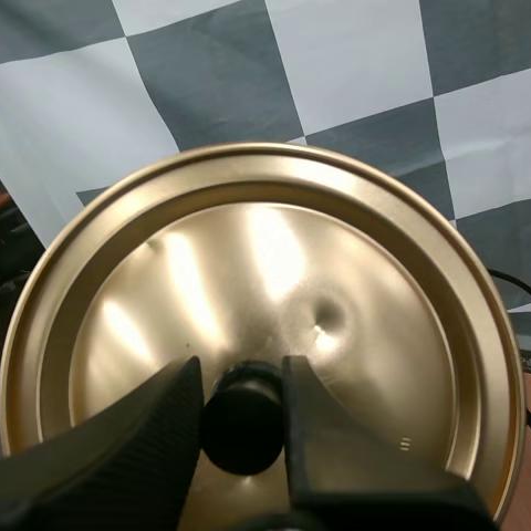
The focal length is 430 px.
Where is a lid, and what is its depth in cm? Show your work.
Location: (232, 253)
Edge pixels: (28, 283), (516, 347)
Apparent size = sqrt((516 - 28)^2 + (347 - 283)^2) = 492 px
Real size: about 16.8 cm
Distance from the camera = focal length * real size / apparent size = 430 * 16.8 / 492 = 14.7 cm
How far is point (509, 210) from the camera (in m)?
0.552
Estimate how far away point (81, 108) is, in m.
0.504
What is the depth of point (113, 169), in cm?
53.5
